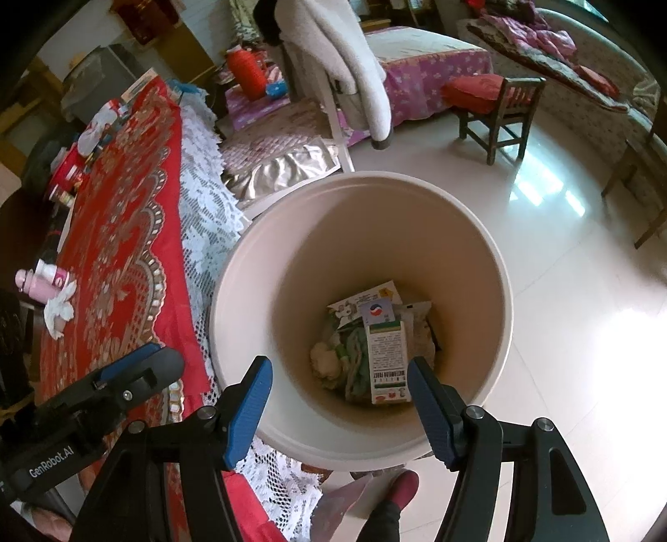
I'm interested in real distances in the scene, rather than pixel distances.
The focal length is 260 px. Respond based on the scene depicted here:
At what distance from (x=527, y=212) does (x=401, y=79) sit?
88.3 centimetres

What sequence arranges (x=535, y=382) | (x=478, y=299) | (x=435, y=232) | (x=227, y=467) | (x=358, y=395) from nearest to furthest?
1. (x=227, y=467)
2. (x=478, y=299)
3. (x=435, y=232)
4. (x=358, y=395)
5. (x=535, y=382)

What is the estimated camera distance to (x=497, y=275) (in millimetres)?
169

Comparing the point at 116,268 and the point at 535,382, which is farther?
the point at 535,382

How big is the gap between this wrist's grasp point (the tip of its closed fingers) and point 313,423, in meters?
0.143

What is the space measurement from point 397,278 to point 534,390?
2.421ft

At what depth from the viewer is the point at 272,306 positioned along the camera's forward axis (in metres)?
0.317

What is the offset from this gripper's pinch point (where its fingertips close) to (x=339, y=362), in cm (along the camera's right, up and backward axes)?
(0.6, -6.4, -25.0)

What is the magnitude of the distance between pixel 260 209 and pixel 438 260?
0.614 meters

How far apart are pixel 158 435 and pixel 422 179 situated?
1234mm

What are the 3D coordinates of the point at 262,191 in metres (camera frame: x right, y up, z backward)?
(-0.215, 0.308, -0.689)

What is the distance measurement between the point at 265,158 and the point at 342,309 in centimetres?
55.3

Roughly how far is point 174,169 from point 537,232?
123.7 cm

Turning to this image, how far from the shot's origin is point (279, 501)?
0.575 ft

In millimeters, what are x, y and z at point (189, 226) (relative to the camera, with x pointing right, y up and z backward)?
(-199, 94, -299)

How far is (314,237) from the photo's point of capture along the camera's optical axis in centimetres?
30.7

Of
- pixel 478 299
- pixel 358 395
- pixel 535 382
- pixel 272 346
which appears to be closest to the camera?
pixel 478 299

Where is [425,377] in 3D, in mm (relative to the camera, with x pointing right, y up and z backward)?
(36, -33, -96)

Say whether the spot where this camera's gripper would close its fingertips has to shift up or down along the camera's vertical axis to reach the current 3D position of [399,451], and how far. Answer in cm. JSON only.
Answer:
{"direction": "down", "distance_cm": 7.2}

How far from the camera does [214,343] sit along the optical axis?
219 millimetres

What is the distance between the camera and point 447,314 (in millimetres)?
345

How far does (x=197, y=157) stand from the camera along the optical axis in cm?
43.4

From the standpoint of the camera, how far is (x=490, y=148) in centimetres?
88.9

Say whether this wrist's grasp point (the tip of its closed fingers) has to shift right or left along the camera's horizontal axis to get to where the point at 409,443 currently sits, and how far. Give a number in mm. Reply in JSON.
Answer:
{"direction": "right", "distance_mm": 52}

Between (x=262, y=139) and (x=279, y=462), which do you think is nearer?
(x=279, y=462)

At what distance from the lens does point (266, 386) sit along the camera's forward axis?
108 mm
